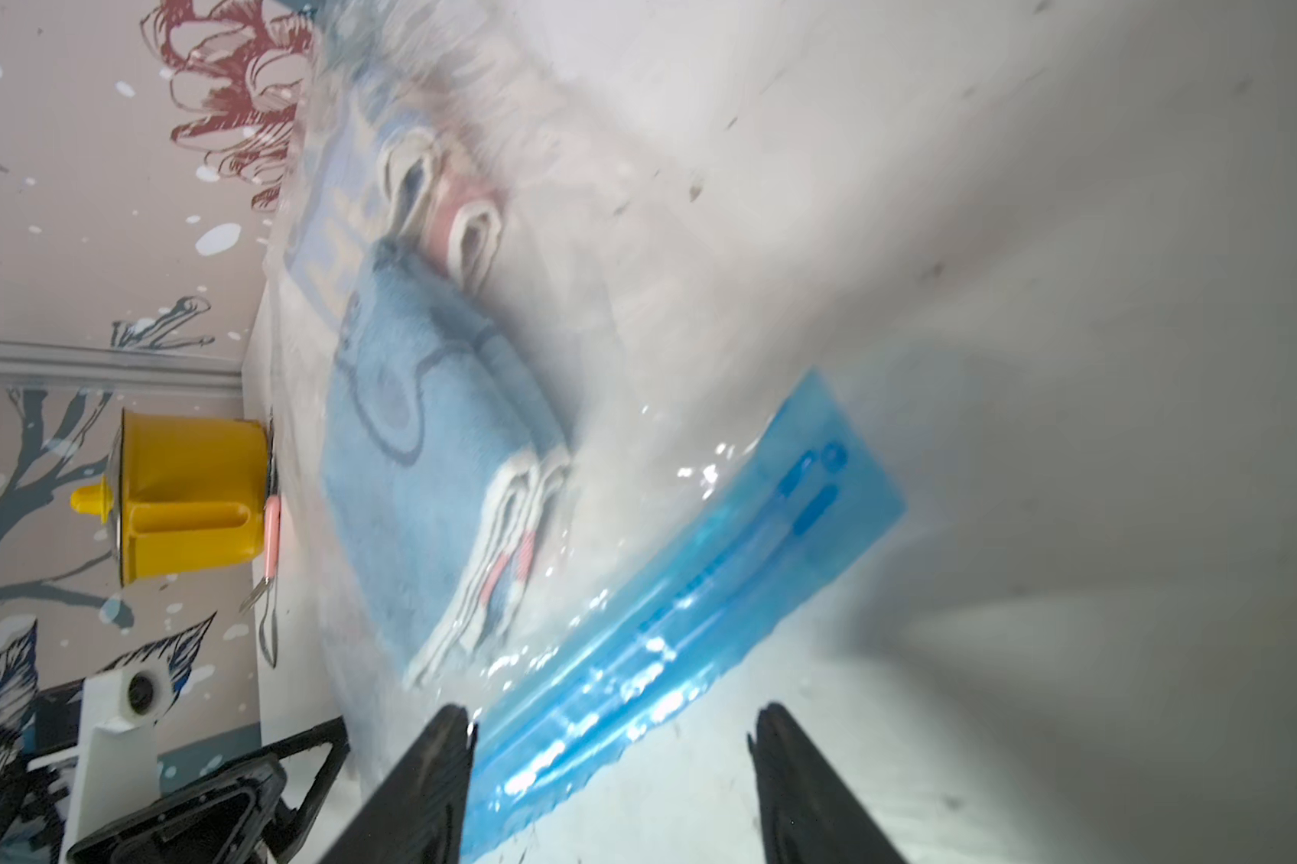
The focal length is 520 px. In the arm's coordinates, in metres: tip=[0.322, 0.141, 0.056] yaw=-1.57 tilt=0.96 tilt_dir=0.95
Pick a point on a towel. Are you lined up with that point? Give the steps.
Towel: at (422, 478)
Spot straight below the gripper: (756, 669)
Offset right in the image ≈ -0.121 m
Offset up in the image ≈ 0.039 m
Image right, in the arm's axes = (cos(yaw), sin(yaw)) = (cos(-1.57), sin(-1.57)) = (0.001, -1.000)
Image up, in the arm's axes = (-sin(yaw), cos(yaw)) = (1.000, 0.001)
Move = offset right · image right + offset up · image up = -0.121 · (0.001, -1.000) + 0.039 · (1.000, 0.001) = (0.039, 0.121) m
New position = tip + move = (0.322, 0.141) + (0.039, 0.121) = (0.361, 0.262) m
Distance to move = √(0.039² + 0.121²) = 0.127 m
Lined up (within 0.02 m)? 0.127 ≥ 0.02, so no
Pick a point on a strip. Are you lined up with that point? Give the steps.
Strip: at (716, 557)
Spot straight below the gripper: (756, 669)
Offset right in the image ≈ -0.010 m
Offset up in the image ≈ 0.023 m
Image right, in the arm's axes = (cos(yaw), sin(yaw)) = (cos(-1.57), sin(-1.57)) = (0.001, -1.000)
Image up, in the arm's axes = (-sin(yaw), cos(yaw)) = (1.000, 0.001)
Move = offset right · image right + offset up · image up = -0.010 · (0.001, -1.000) + 0.023 · (1.000, 0.001) = (0.023, 0.010) m
New position = tip + move = (0.322, 0.141) + (0.023, 0.010) = (0.345, 0.151) m
Distance to move = √(0.023² + 0.010²) = 0.025 m
Lined up (within 0.02 m)? 0.025 ≥ 0.02, so no
